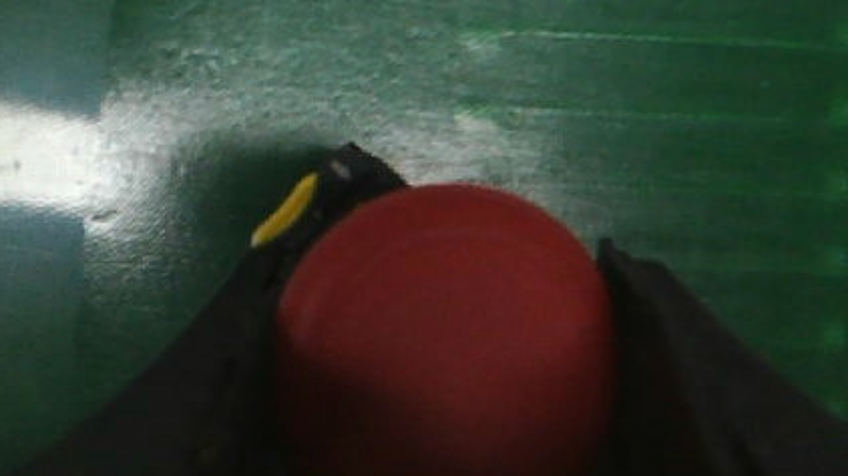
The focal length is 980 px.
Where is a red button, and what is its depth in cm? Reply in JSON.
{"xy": [443, 366], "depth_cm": 10.3}
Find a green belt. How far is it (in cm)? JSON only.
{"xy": [700, 125], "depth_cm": 19.3}
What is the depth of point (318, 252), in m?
0.112
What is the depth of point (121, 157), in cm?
17.7
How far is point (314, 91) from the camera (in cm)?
18.3
